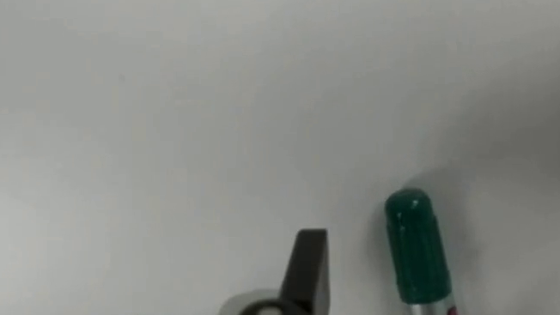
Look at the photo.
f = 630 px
The distance from the camera to the spot at (50, 209) is 21.9 cm.
The distance from the camera to the spot at (112, 201) is 21.5 cm.
The direct distance between the green-capped marker @ (426, 290) and the white tabletop @ (45, 81) works out to 13.4 cm.
In camera coordinates, the spot at (501, 237) has a depth of 19.6 cm.
